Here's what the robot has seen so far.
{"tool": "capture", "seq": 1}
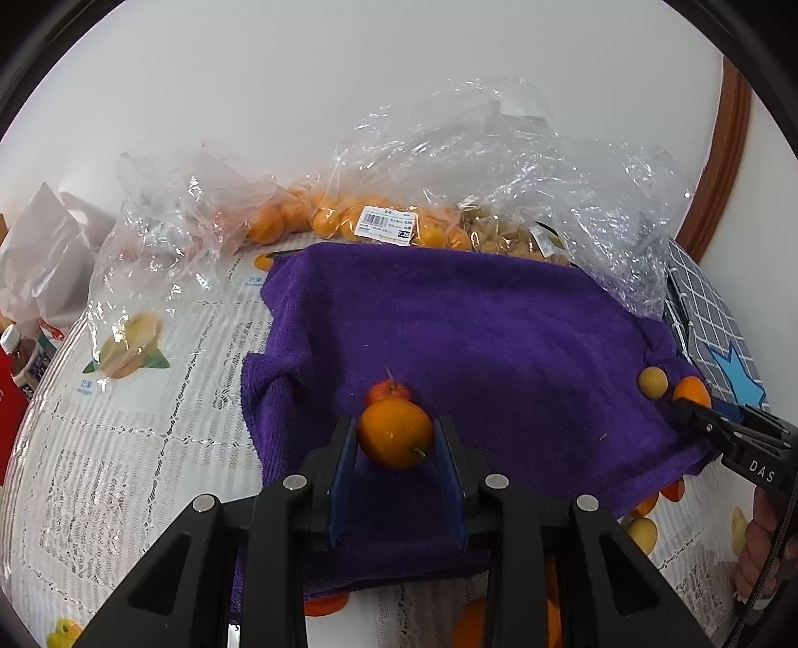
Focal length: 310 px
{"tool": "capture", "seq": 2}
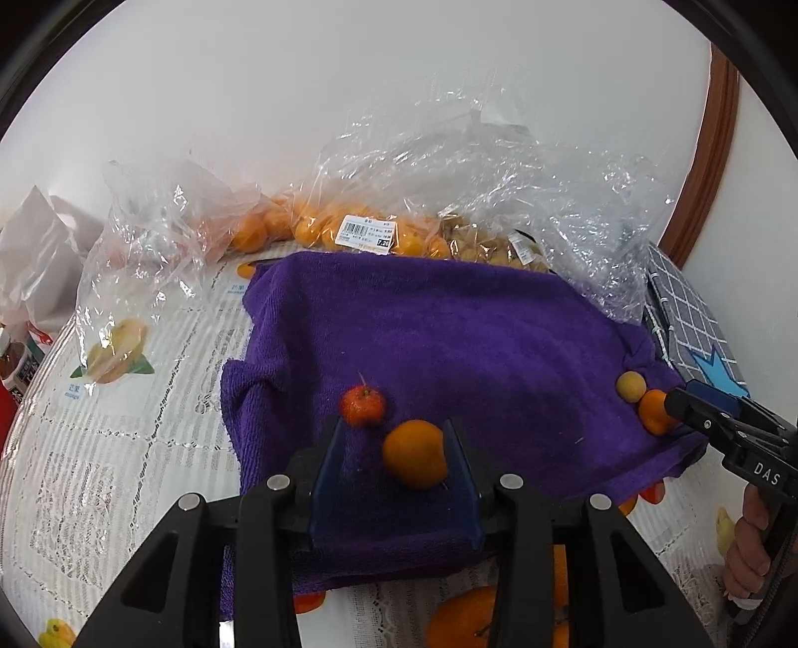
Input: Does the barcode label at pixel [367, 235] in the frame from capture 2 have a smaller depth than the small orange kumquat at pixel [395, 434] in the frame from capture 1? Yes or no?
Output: no
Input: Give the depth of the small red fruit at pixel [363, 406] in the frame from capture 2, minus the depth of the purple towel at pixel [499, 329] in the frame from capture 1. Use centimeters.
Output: -7.3 cm
